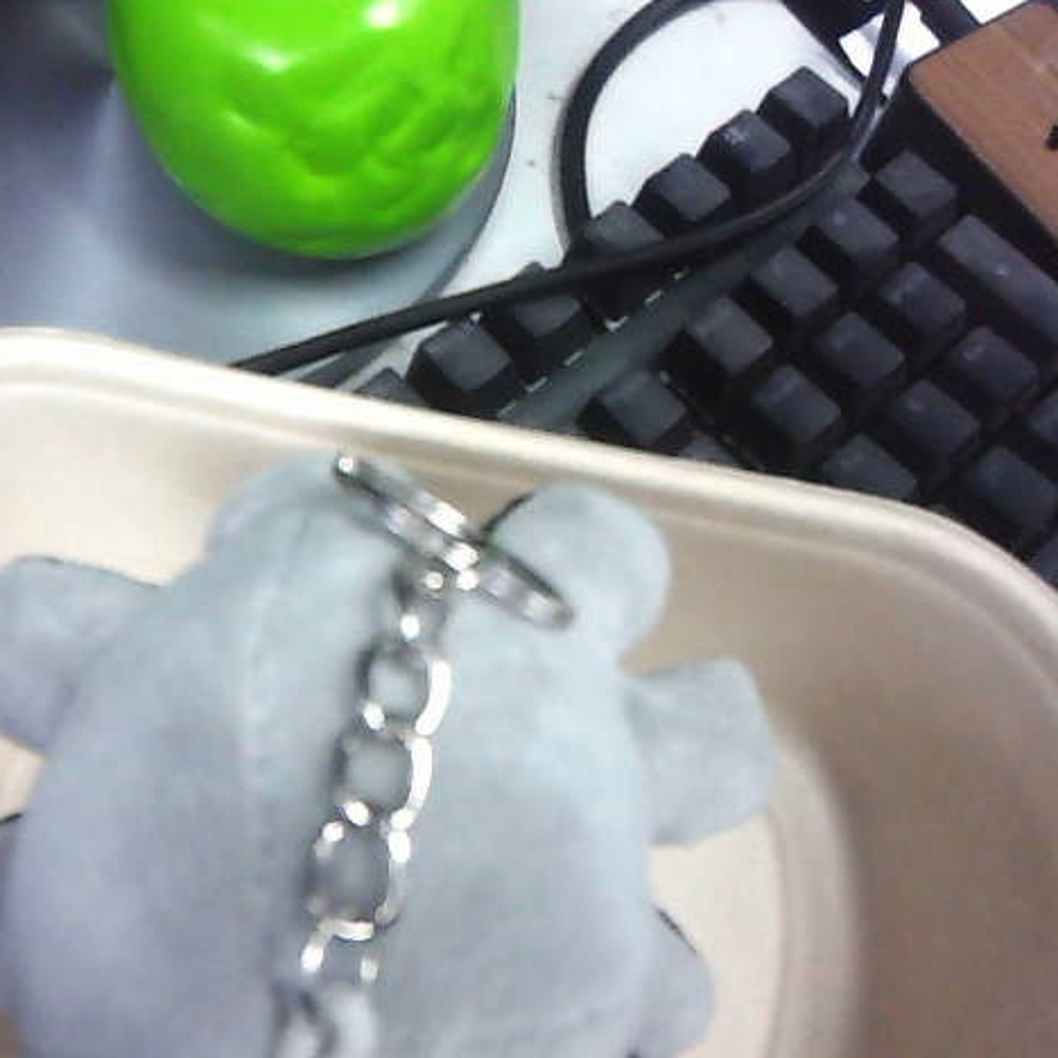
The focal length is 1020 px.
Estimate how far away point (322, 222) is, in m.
0.206
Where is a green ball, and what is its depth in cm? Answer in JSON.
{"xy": [324, 109], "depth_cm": 18.3}
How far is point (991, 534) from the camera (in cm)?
19.4
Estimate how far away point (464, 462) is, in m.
0.140
